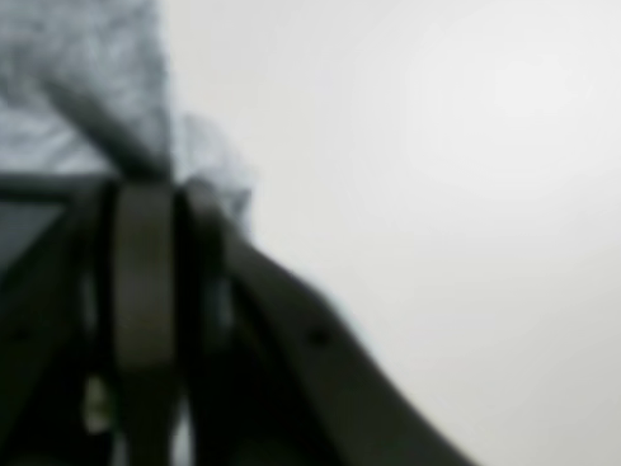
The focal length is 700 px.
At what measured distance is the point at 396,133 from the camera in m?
0.124

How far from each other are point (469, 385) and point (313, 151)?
5.6 centimetres

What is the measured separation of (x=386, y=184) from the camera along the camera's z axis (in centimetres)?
12.5

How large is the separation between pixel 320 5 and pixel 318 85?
0.040 ft

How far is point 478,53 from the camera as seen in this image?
126 millimetres

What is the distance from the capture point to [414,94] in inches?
4.87

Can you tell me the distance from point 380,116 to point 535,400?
0.066 m

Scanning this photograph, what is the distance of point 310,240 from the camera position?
122 mm

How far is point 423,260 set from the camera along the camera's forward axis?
0.130 metres

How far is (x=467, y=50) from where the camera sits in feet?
0.412

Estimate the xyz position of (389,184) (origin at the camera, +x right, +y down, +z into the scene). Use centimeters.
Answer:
(1.3, -0.8, 12.5)

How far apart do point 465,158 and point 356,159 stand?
2.0 cm

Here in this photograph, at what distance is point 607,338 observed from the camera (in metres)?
0.149

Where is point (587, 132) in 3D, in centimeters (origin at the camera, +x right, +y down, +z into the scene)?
(4.8, -1.7, 13.8)

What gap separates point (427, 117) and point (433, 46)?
11mm

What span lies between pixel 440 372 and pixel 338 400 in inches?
2.67

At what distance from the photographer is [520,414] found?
146 mm

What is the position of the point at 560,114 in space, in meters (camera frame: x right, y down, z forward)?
(0.042, -0.020, 0.135)
